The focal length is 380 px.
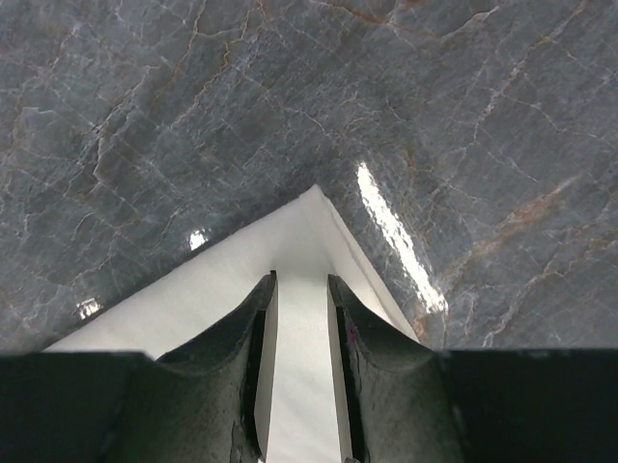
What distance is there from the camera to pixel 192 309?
183mm

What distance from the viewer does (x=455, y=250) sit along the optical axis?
17.4cm

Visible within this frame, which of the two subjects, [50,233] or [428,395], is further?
[50,233]

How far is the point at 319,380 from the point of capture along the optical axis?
0.640 ft

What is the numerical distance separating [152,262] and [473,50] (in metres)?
0.168

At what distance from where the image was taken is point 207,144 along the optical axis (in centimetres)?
16.2

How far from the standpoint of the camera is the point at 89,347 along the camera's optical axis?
19.0 cm

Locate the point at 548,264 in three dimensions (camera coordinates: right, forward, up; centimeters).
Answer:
(11.3, 17.5, -1.5)

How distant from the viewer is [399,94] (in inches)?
6.10

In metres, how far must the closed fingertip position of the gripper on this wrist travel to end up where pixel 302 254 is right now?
0.027

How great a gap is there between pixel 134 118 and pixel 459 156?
0.140 meters

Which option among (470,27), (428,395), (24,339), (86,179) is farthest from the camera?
(24,339)

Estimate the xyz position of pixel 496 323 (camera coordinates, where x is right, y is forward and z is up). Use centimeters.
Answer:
(9.3, 18.5, -4.5)

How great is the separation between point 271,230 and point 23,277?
0.410 ft

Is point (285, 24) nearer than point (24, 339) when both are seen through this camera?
Yes

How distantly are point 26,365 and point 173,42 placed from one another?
0.150m

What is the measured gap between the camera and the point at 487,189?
165mm

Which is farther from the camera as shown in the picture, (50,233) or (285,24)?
(50,233)

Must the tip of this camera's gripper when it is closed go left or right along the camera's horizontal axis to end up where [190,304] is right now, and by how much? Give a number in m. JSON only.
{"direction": "left", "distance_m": 0.055}

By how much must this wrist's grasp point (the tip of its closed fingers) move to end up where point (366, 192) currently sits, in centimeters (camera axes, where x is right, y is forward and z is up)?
(2.8, 1.8, 3.8)

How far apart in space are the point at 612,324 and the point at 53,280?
0.275m

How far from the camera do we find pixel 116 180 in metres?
0.168

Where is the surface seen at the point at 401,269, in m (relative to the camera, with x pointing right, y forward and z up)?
(0.044, 0.177, -0.017)

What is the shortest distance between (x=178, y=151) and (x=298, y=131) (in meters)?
0.053

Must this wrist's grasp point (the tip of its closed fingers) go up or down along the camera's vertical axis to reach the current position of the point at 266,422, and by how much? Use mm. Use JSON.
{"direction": "down", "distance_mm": 34}

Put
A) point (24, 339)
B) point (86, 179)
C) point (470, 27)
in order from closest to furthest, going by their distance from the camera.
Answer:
point (470, 27)
point (86, 179)
point (24, 339)

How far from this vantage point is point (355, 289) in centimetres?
18.0
